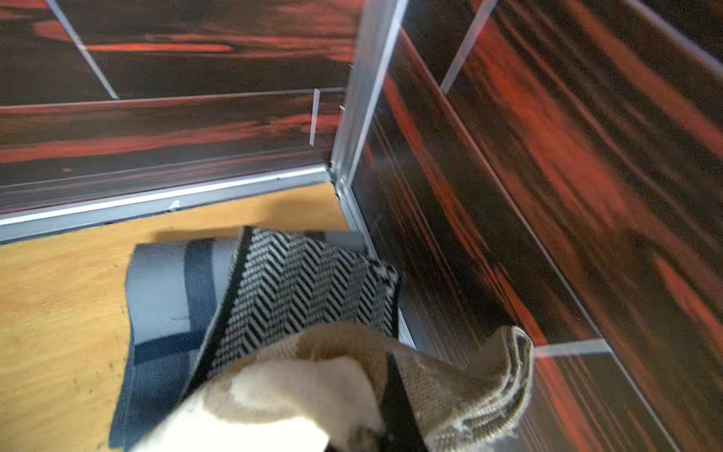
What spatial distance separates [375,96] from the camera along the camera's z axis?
13.98 inches

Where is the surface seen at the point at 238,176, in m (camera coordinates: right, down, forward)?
(-0.222, -0.080, 0.450)

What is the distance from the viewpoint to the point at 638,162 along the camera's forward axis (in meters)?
0.133

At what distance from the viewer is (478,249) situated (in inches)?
9.55

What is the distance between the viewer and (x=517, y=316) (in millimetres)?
219

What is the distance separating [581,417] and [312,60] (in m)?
0.422

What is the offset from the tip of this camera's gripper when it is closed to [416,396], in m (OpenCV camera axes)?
(0.024, 0.024, 0.023)

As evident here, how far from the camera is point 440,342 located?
1.104ft

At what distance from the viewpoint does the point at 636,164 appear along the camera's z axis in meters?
0.134

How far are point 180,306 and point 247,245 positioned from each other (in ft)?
0.350

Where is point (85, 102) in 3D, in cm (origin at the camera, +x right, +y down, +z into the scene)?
(-29.3, -11.9, 26.5)

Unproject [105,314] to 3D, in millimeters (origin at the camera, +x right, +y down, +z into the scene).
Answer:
(-319, 104, 312)

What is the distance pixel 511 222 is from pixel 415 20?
0.693ft

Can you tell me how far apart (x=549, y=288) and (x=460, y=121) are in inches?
5.82

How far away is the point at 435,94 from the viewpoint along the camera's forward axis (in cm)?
25.2

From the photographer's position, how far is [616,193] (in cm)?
14.4

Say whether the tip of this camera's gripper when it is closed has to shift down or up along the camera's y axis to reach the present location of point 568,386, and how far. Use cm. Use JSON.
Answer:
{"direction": "down", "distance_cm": 6.4}

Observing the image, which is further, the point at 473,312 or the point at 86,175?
the point at 86,175

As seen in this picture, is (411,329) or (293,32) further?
(411,329)

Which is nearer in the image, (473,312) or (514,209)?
(514,209)

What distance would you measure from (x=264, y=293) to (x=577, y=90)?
1.065 feet

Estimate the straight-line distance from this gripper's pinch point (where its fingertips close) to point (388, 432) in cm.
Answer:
3.2

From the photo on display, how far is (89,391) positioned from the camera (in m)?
0.279

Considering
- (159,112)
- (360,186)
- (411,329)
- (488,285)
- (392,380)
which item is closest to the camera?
(392,380)

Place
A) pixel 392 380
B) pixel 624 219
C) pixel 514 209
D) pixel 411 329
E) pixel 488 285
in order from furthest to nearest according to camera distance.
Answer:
pixel 411 329 > pixel 488 285 > pixel 514 209 > pixel 624 219 > pixel 392 380

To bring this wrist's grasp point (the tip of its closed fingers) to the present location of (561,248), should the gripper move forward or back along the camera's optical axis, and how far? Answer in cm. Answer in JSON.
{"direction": "forward", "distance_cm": 8.0}

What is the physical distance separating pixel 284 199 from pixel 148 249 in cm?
19.7
